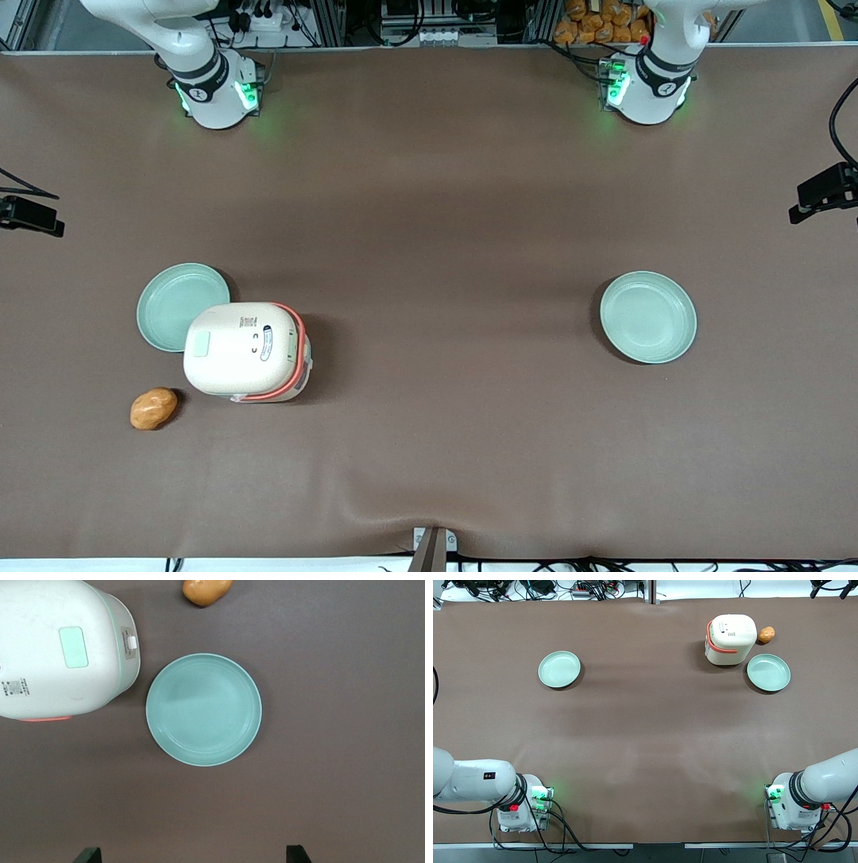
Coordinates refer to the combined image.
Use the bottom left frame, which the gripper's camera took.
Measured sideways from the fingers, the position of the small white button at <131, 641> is 114 millimetres left.
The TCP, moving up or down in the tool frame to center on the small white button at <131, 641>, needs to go 149 millimetres up.
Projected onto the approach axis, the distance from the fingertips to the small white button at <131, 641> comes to 309 millimetres.
